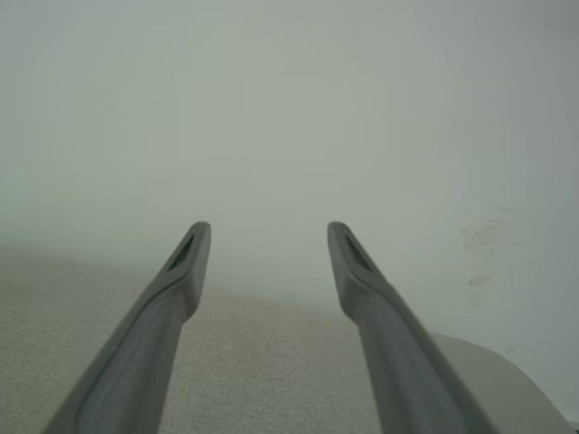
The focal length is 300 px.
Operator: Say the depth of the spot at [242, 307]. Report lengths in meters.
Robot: Around 0.423 meters
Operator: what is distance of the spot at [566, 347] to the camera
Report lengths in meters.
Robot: Around 0.615 meters
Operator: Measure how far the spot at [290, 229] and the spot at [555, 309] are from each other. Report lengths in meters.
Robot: Around 0.536 meters
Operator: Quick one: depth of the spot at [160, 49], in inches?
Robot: Around 19.7 inches
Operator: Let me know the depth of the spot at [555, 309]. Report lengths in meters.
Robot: Around 0.590 meters
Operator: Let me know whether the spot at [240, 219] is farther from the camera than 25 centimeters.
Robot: Yep
